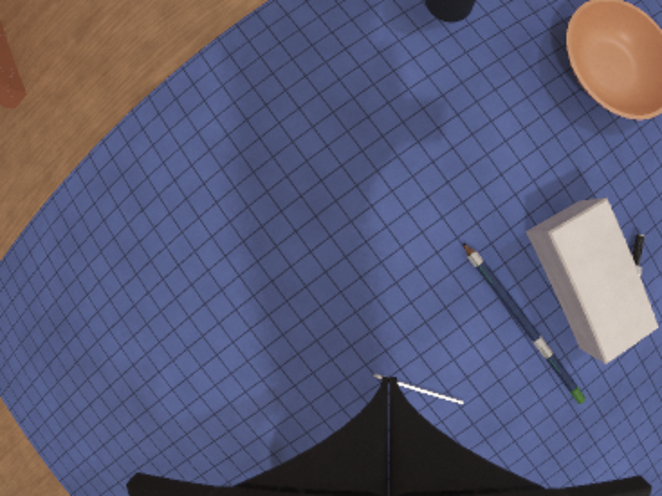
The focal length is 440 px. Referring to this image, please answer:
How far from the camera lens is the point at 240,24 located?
0.915ft

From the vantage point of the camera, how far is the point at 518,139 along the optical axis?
261mm

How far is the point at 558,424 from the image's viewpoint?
26.5 centimetres

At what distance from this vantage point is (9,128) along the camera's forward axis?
1.012 m

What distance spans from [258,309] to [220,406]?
0.079m

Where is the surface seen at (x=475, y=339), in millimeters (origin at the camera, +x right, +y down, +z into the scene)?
(94, 60, 270)

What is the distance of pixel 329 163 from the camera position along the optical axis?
0.905 feet

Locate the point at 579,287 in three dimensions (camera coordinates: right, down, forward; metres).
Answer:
(0.142, 0.022, 0.220)

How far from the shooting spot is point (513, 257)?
0.868 ft

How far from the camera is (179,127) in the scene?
0.940 feet

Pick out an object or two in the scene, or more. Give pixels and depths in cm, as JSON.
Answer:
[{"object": "bolt", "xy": [639, 251], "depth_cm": 24.5}, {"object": "pencil", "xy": [524, 323], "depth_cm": 25.9}, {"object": "block", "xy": [594, 278], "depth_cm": 21.9}, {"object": "bowl", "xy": [621, 58], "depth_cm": 24.4}]

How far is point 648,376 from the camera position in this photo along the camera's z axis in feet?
0.837
